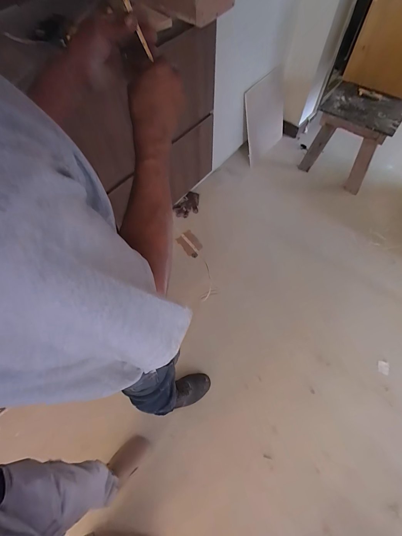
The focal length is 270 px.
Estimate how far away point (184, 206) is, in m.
1.649
